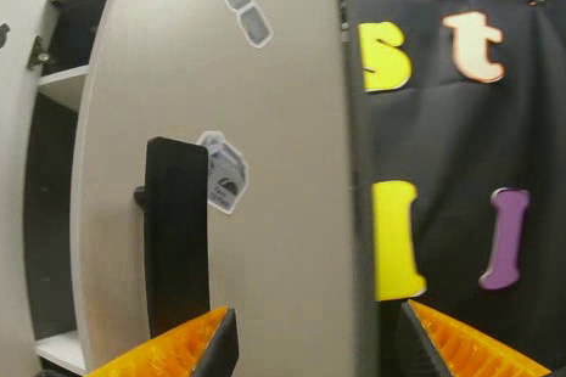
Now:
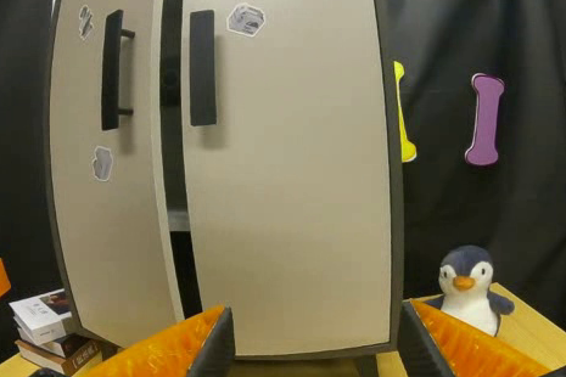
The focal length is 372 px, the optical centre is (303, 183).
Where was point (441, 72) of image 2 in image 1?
[458, 189]
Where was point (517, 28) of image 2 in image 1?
[544, 128]
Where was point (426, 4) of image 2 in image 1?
[444, 108]
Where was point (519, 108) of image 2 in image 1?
[542, 221]
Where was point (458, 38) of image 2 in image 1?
[479, 146]
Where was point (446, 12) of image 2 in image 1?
[466, 117]
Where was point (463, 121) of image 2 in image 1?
[480, 244]
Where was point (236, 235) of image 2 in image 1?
out of view
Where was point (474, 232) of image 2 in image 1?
hidden
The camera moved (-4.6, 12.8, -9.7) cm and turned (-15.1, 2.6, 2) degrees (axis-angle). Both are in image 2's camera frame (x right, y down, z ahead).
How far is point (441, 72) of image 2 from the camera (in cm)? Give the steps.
In image 1: (458, 189)
Lens distortion: too large to triangulate
Depth: about 90.6 cm
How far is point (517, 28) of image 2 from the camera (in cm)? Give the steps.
In image 1: (544, 128)
Lens distortion: too large to triangulate
Depth: about 87.5 cm
